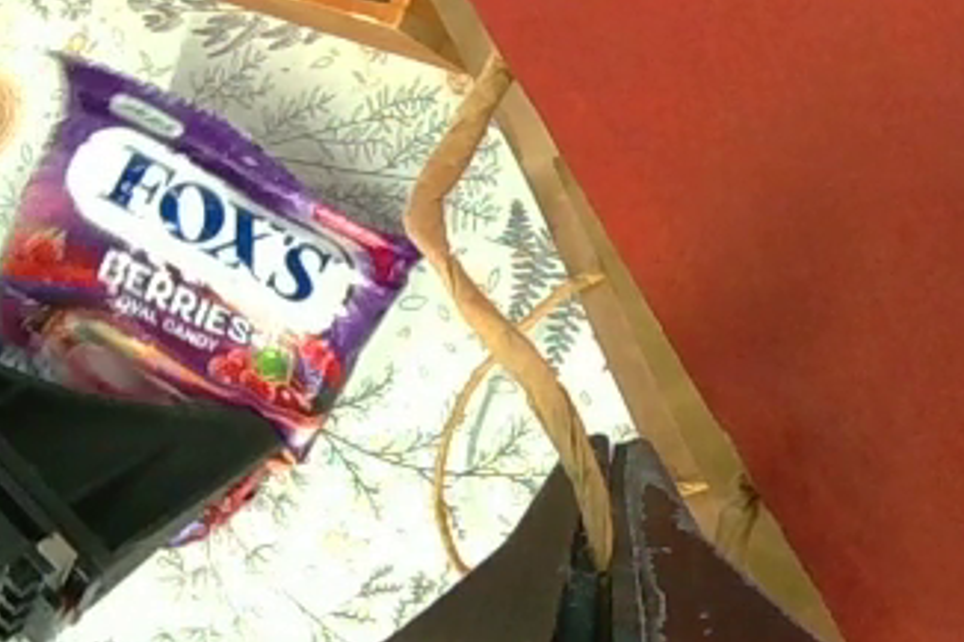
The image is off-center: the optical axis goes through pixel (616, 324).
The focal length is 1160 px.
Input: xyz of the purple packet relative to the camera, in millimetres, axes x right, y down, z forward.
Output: (-150, -19, 392)
